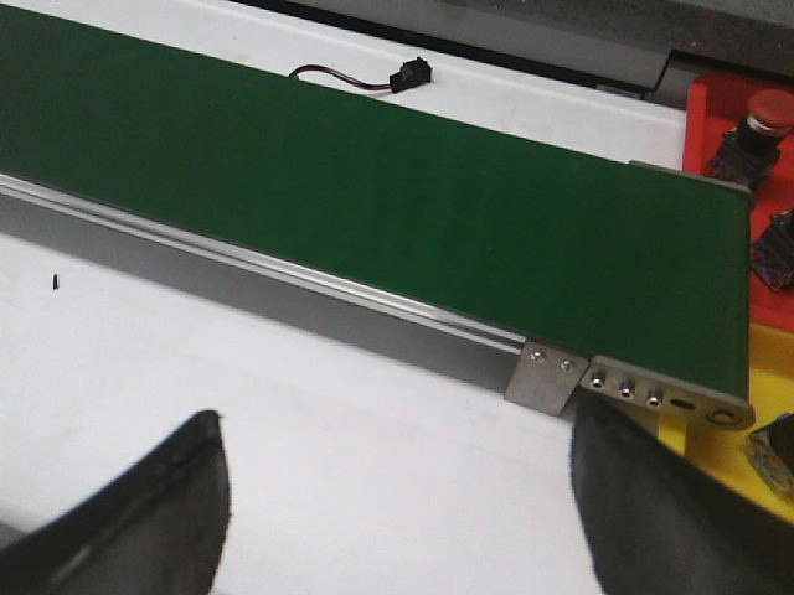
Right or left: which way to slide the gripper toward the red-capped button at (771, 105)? Right
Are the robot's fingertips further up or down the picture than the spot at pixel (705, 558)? Up
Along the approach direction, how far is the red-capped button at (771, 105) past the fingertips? ~33.9 centimeters
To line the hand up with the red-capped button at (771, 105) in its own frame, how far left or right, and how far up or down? 25.1 centimeters to the right; 3.7 centimeters up
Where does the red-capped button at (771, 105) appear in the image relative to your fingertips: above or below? Above
